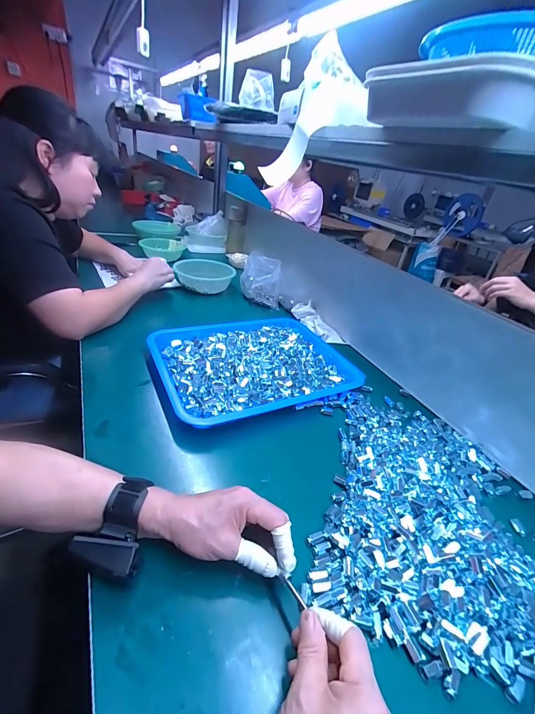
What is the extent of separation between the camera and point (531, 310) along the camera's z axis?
87.7 centimetres

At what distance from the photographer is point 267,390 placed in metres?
0.59

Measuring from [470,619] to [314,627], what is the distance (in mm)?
175

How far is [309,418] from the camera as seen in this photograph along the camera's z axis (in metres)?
0.57

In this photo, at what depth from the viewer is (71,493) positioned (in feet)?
1.08

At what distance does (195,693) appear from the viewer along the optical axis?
10.42 inches

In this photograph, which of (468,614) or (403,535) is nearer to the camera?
(468,614)

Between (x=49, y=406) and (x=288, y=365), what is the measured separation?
694mm

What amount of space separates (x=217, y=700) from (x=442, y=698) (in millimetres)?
202

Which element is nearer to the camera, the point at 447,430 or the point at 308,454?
the point at 308,454

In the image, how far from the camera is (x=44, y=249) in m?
0.67

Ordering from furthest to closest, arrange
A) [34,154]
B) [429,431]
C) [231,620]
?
[34,154]
[429,431]
[231,620]

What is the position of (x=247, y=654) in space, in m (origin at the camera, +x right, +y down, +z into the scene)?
(-0.018, 0.274, 0.291)

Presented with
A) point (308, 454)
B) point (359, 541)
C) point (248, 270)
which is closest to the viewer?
point (359, 541)

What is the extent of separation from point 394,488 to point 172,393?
0.37m

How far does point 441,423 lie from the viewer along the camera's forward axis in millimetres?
600

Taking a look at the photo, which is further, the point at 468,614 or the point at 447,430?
the point at 447,430

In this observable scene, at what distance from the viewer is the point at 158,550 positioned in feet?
1.14

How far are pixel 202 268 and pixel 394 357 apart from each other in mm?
658

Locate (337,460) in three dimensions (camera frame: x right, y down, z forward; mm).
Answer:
(110, 163, 496)

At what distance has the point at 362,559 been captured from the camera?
14.14 inches

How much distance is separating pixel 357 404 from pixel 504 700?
1.281 feet

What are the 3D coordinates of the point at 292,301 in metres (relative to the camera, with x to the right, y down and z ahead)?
(0.075, -0.167, 0.954)
